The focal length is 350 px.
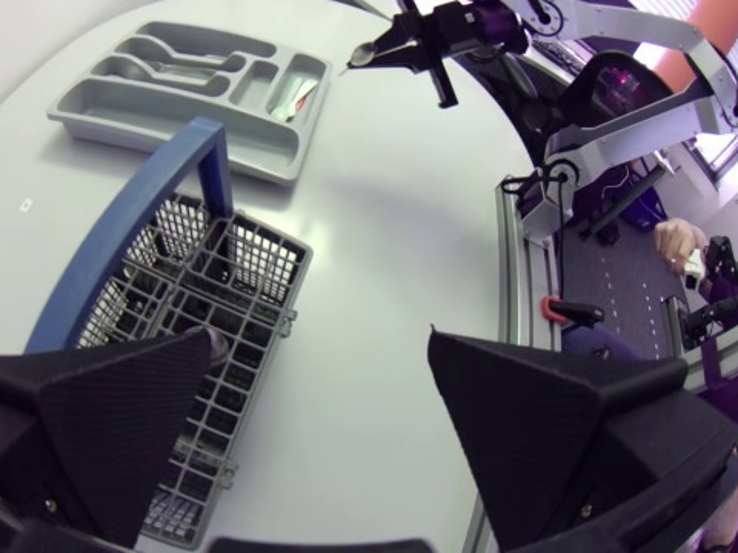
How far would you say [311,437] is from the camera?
11.59 inches

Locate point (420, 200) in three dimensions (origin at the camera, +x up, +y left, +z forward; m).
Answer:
(0.102, -0.071, 0.461)

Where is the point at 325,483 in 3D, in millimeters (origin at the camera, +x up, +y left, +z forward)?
(-191, 34, 279)

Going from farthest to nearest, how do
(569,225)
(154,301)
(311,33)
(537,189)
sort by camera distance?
1. (569,225)
2. (311,33)
3. (537,189)
4. (154,301)

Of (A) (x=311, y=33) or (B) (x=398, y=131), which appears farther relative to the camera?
(A) (x=311, y=33)

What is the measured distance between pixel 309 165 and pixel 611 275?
215.2 cm

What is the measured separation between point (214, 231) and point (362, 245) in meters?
0.204

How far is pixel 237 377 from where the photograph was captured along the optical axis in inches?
7.53

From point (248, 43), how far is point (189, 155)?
47.4cm

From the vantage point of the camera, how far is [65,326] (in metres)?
0.081

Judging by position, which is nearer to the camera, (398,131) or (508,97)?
(398,131)

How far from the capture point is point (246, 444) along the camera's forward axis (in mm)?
271

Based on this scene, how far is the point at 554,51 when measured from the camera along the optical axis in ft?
3.785

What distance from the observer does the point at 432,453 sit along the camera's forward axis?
0.324 metres

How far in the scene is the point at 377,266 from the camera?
0.394 m

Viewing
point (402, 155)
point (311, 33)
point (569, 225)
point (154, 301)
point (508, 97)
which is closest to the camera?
point (154, 301)

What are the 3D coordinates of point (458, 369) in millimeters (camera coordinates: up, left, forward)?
(-25, -25, 90)

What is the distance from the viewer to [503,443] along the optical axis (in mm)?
68

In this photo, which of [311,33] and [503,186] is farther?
[311,33]

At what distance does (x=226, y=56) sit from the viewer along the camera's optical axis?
18.27 inches

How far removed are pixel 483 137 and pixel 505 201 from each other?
180mm

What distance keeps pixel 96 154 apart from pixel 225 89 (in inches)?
7.89

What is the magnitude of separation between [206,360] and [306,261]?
0.462 ft
